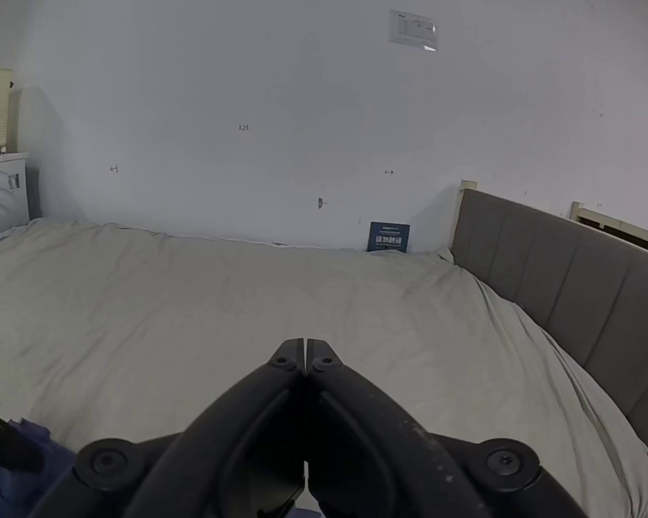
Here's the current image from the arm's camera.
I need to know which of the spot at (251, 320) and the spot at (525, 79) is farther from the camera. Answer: the spot at (525, 79)
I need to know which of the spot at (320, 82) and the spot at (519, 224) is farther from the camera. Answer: the spot at (320, 82)
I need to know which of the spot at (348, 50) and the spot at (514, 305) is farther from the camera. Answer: the spot at (348, 50)
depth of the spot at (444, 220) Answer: approximately 119.8 cm
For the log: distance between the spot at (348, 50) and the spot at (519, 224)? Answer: approximately 89.7 cm
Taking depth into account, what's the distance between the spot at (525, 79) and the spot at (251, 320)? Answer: approximately 153.3 cm
